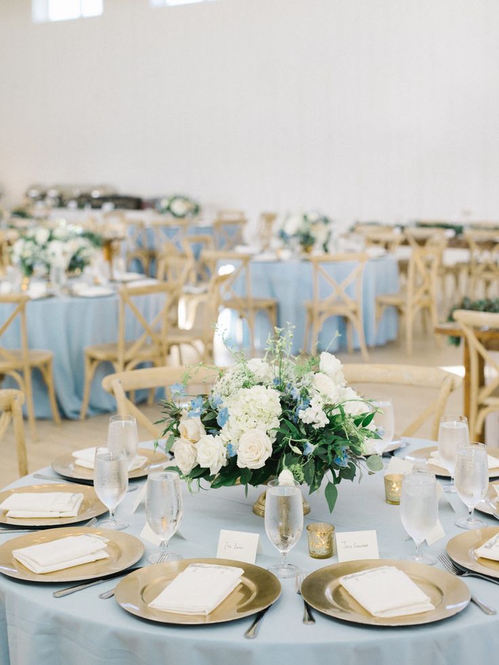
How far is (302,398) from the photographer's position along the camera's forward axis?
5.85 feet

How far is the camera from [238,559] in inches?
65.3

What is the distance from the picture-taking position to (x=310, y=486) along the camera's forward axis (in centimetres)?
173

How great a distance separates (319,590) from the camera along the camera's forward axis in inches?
58.9

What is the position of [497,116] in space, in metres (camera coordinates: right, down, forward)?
(3.18, -2.76, 11.30)

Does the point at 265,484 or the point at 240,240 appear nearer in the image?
the point at 265,484

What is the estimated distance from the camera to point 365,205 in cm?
1251

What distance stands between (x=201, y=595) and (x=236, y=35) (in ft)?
43.0

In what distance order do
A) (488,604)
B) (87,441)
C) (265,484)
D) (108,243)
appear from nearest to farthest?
1. (488,604)
2. (265,484)
3. (87,441)
4. (108,243)

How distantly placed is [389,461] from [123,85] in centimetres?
1388

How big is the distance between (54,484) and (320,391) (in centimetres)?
74

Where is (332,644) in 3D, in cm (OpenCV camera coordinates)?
(13, 47, 134)

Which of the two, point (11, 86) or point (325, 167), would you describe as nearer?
point (325, 167)

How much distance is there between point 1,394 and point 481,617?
5.24 feet

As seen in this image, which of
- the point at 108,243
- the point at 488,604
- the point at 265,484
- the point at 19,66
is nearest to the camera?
the point at 488,604

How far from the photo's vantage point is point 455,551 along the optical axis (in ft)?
5.42

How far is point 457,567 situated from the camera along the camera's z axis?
1.61 m

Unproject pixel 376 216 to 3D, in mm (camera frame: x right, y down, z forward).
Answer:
(1792, -1635, 12422)

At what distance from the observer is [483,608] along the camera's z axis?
4.71ft

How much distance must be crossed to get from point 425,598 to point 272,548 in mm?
382

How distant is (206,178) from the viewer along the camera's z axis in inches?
559

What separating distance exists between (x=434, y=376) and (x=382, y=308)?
4.75 m

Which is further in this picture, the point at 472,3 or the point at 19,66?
the point at 19,66
